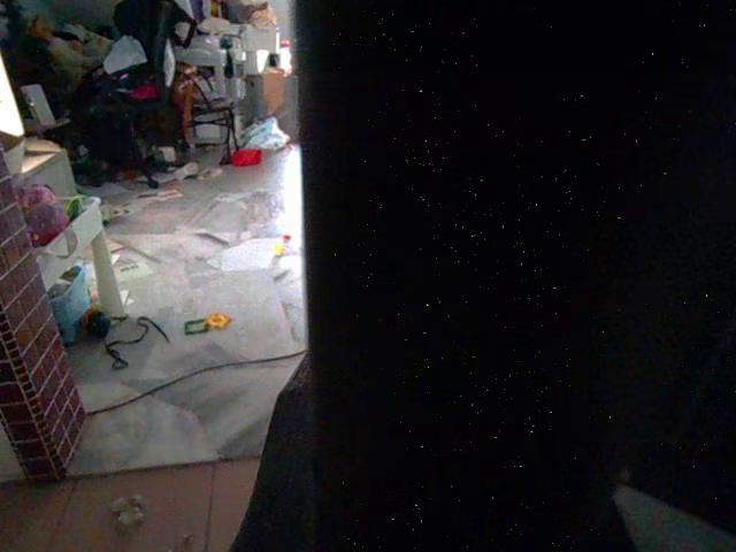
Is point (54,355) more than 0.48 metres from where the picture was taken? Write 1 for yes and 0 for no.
1

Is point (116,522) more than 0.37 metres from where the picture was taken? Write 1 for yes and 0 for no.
1

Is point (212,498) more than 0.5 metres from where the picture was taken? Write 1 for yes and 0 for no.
1

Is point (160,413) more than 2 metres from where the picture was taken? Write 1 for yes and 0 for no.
0

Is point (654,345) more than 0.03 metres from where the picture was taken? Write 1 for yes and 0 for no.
1

